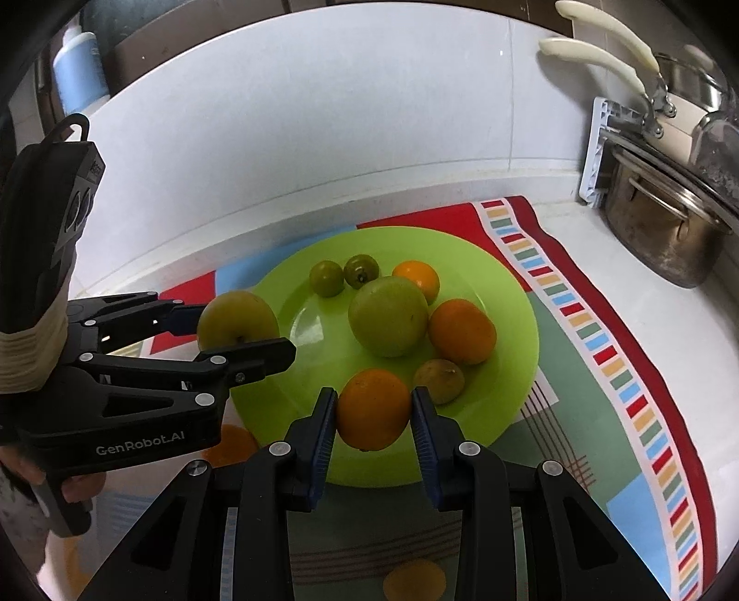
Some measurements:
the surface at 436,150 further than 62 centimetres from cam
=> no
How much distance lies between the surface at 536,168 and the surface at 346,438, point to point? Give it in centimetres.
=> Around 37.0 centimetres, point to point.
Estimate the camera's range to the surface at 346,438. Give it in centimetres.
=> That's 10.5 centimetres.
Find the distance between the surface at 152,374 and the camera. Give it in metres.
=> Roughly 0.082 metres.
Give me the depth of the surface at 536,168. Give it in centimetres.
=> Somewhere near 28.5 centimetres.
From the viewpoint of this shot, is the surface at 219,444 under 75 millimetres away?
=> no
